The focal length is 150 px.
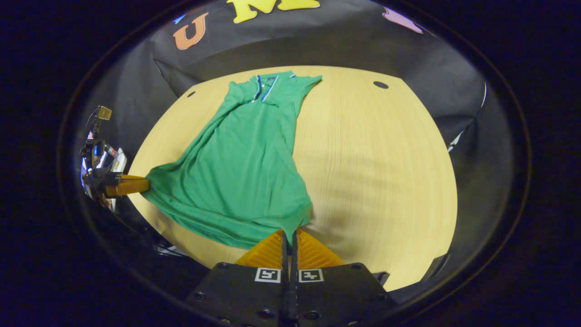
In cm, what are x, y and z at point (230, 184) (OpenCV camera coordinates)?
(-10.5, 3.3, 23.1)

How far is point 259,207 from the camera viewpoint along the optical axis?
0.20 metres

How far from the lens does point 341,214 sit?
0.19 metres

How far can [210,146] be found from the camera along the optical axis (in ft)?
0.92

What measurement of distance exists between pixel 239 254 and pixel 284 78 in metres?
0.55

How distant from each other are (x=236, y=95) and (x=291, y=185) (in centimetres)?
37.1

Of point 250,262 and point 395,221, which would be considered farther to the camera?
point 395,221

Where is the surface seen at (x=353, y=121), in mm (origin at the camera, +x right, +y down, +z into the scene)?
(131, -108, 272)

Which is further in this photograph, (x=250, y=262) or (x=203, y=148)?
(x=203, y=148)

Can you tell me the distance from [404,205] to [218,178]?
0.32 metres

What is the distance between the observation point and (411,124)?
0.811 ft

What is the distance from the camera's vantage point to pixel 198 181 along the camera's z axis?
0.783ft

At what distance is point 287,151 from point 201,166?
0.18 meters

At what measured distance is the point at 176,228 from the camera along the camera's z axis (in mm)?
199

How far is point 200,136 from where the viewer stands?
0.30 m

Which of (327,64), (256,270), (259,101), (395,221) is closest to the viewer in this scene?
(256,270)

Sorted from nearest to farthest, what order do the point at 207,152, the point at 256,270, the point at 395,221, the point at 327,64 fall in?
the point at 256,270, the point at 395,221, the point at 207,152, the point at 327,64

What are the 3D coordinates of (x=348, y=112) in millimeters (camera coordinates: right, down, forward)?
(129, -139, 288)

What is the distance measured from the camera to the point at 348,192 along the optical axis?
20.1 cm

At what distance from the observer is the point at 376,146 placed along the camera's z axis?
0.766 ft

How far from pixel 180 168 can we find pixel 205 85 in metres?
0.62

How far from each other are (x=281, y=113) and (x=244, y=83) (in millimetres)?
290

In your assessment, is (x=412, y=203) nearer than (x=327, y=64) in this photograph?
Yes
